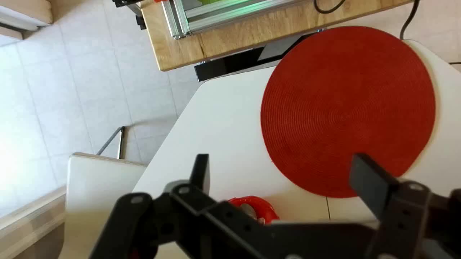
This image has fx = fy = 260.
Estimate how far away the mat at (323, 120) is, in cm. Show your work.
Actual size ≈ 36.7 cm
Edge pixels: (266, 147), (427, 72)
Size in pixels = √((427 − 266)² + (147 − 72)²) = 178 px
Depth = focal length × actual size ÷ size in pixels = 260 × 36.7 ÷ 178 = 53.6 cm
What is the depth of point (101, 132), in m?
1.414
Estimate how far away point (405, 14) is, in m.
1.173
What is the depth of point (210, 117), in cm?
58.3
